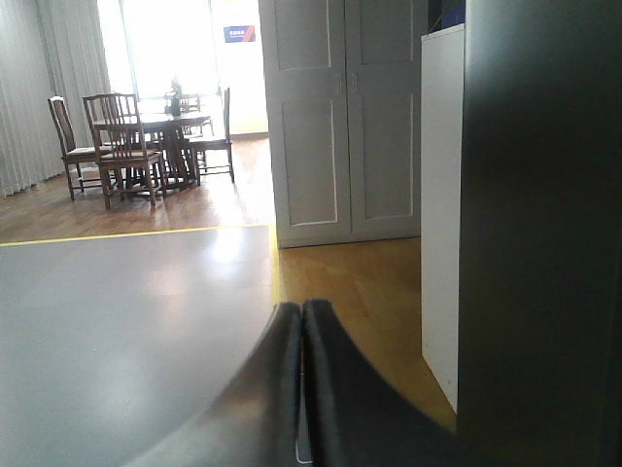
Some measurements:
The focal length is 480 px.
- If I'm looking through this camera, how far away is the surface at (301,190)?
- approximately 2.83m
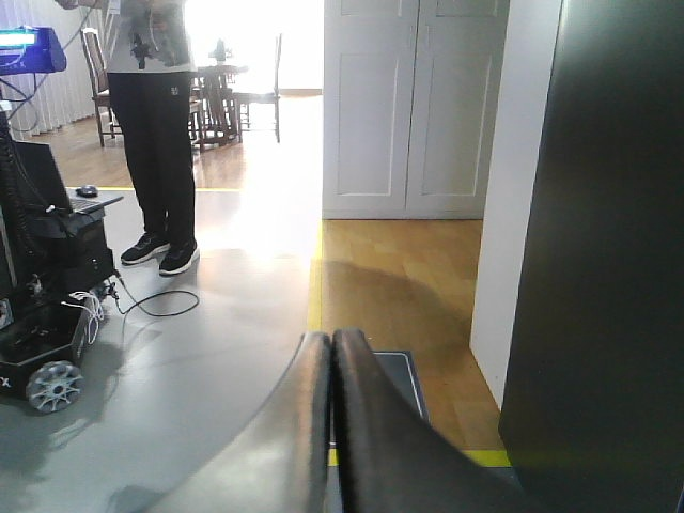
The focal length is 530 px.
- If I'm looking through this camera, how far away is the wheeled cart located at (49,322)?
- approximately 1.60m
